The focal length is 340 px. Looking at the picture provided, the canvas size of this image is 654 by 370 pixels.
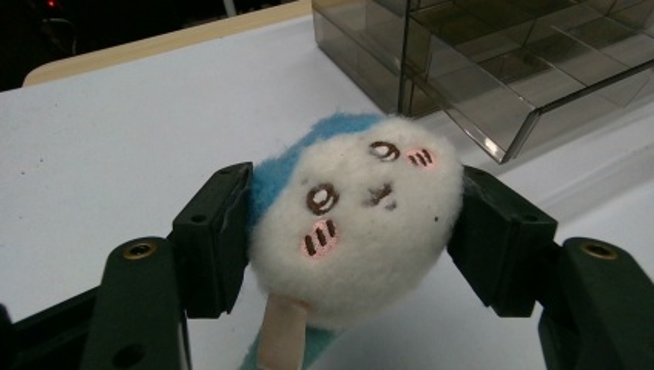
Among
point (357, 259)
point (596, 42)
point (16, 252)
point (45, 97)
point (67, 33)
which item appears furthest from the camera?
point (67, 33)

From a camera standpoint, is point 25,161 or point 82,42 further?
point 82,42

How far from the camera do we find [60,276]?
0.535 ft

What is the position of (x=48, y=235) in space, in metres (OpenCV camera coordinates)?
(-0.151, 0.028, 0.181)

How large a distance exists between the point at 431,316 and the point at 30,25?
1772mm

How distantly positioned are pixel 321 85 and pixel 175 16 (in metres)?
1.413

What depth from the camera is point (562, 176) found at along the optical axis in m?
0.180

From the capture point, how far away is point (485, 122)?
151mm

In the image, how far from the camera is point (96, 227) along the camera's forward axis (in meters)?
0.182

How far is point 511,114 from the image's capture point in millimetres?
136

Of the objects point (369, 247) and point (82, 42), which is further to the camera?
point (82, 42)

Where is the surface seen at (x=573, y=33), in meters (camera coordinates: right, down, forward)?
(0.162, -0.099, 0.217)

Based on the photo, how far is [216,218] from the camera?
0.074 meters

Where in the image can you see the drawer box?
(494,70)

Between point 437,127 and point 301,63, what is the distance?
0.424 feet

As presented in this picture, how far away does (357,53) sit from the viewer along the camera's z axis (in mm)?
232

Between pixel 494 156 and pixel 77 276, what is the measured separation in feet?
0.679

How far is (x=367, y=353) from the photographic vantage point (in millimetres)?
130
